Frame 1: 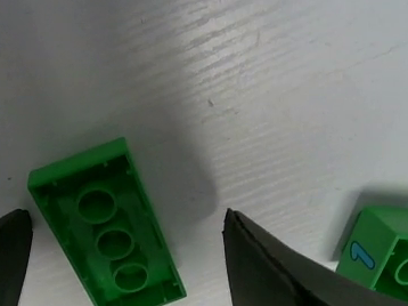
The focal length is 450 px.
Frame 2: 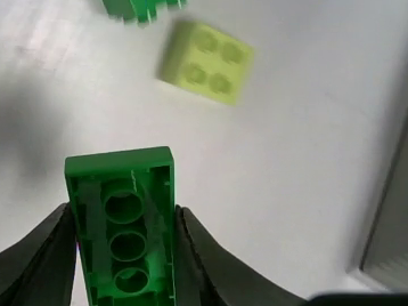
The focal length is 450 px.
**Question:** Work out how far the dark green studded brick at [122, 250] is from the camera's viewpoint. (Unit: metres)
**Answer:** Approximately 0.140 m.

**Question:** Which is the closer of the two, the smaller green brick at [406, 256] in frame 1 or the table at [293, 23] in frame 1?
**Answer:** The table.

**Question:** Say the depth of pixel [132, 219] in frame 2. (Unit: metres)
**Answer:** Approximately 0.131 m.

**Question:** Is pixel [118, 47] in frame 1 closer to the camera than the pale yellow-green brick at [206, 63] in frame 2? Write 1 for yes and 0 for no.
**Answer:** 1

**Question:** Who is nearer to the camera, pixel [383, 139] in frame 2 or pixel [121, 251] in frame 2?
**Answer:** Pixel [121, 251] in frame 2.

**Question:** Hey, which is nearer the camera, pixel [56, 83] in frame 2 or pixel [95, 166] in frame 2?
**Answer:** Pixel [95, 166] in frame 2.

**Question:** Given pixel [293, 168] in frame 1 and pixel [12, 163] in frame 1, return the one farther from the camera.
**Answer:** Pixel [293, 168] in frame 1.

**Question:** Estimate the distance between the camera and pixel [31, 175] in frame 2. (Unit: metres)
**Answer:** Approximately 0.207 m.

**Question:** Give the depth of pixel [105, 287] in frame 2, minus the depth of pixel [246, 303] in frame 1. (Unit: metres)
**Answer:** 0.032 m.

